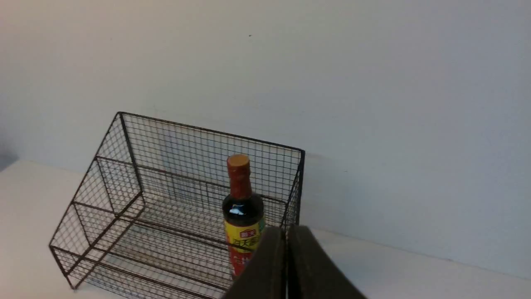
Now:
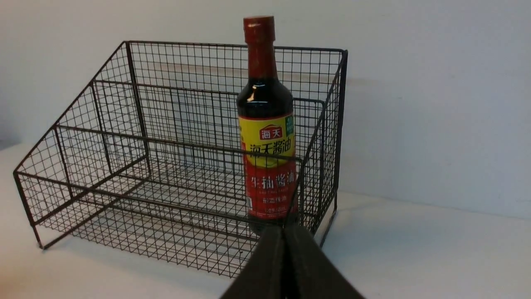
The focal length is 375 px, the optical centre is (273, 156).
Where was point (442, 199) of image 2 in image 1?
[377, 236]
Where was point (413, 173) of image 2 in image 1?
[357, 218]
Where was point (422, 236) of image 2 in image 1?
[359, 271]
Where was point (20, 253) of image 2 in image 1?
[53, 292]
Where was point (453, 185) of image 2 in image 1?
[385, 228]
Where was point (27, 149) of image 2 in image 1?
[27, 168]
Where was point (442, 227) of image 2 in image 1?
[374, 262]
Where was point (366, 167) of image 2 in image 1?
[322, 210]
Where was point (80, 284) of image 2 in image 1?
out of view
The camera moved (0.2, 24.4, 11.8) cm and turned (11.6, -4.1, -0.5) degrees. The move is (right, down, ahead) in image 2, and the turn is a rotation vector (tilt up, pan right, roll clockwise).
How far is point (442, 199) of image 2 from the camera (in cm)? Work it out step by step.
In image 1: (377, 236)
Lens distortion: small
With the camera's turn undone = (377, 236) rotated by (-11.6, 4.1, 0.5) degrees = (414, 324)
Parallax in y = 324 − 199 = 125 px
Pixels from centre = 324 − 156 = 168 px
Depth = (focal length × move down − pixels from centre × move ahead) ÷ parallax = (375 × 24.4 − 168 × 11.8) ÷ 125 = (9150 − 1982.4) ÷ 125 = 7167.6 ÷ 125 = 57.3 cm
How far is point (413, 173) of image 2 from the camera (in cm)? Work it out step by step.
In image 1: (357, 218)
Lens distortion: small
With the camera's turn undone = (357, 218) rotated by (-11.6, 4.1, 0.5) degrees = (391, 303)
Parallax in y = 303 − 173 = 130 px
Pixels from centre = 303 − 156 = 147 px
Depth = (focal length × move down − pixels from centre × move ahead) ÷ parallax = (375 × 24.4 − 147 × 11.8) ÷ 130 = (9150 − 1734.6) ÷ 130 = 7415.4 ÷ 130 = 57.0 cm
